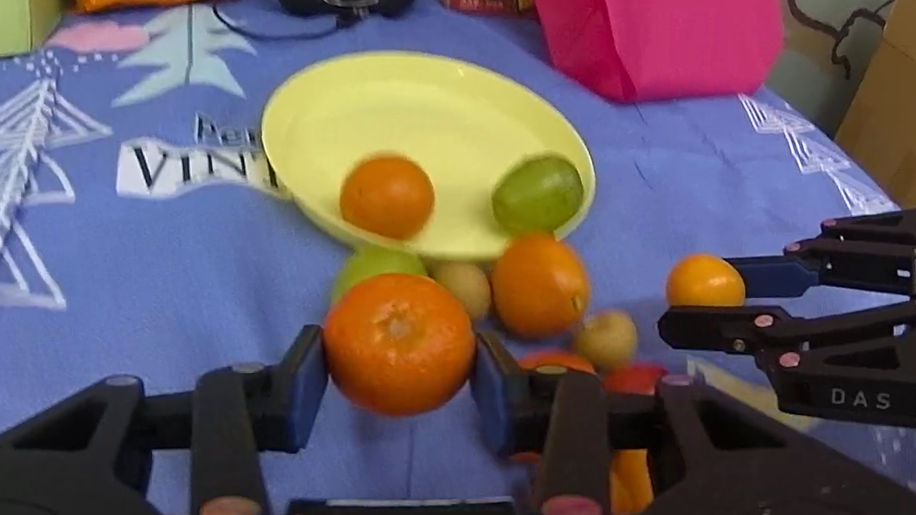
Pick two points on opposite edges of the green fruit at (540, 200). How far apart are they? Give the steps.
Actual size ≈ 3.7 cm
Opposite edges: (515, 165), (559, 227)
Size in pixels = √((559 − 515)² + (227 − 165)²) = 76 px
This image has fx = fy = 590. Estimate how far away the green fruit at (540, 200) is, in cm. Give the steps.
Distance from the camera = focal length × actual size ÷ size in pixels = 590 × 3.7 ÷ 76 = 28.7 cm
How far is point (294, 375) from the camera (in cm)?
11.4
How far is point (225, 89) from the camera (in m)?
0.342
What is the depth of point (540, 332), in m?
0.223
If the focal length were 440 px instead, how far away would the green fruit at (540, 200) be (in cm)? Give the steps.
Distance from the camera = focal length × actual size ÷ size in pixels = 440 × 3.7 ÷ 76 = 21.4 cm
